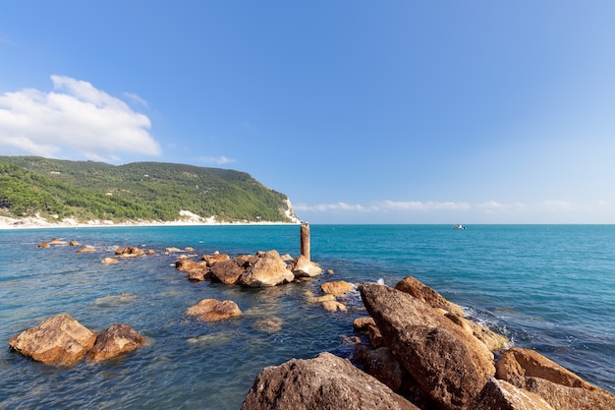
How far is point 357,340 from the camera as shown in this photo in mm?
12906

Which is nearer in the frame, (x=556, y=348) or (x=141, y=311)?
(x=556, y=348)

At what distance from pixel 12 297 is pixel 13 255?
1157 inches

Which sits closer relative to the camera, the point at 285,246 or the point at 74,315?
the point at 74,315

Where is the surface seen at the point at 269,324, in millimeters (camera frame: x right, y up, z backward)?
(-2102, -6662, -14664)

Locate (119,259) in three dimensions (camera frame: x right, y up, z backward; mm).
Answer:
(-25850, -7424, -36250)

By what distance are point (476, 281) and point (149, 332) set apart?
29.5 metres

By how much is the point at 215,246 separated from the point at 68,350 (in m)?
54.2

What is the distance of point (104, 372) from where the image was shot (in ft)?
32.2

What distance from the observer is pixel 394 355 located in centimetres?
898

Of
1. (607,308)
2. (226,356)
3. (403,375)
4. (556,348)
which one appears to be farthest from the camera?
(607,308)

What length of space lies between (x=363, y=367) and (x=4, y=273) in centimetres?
3619

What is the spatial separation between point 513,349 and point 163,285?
951 inches

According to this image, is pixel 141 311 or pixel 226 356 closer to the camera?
pixel 226 356

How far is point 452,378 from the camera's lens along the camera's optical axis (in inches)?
284

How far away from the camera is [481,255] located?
49594 mm

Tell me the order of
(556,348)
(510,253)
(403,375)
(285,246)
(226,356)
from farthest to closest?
(285,246)
(510,253)
(556,348)
(226,356)
(403,375)

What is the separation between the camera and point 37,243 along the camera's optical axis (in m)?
54.5

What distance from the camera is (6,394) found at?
28.1 feet

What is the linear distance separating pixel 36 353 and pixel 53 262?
3107cm

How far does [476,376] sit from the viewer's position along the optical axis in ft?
23.2

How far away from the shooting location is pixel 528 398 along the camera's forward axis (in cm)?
498

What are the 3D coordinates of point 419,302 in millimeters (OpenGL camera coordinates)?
(5033, -4352, -11805)
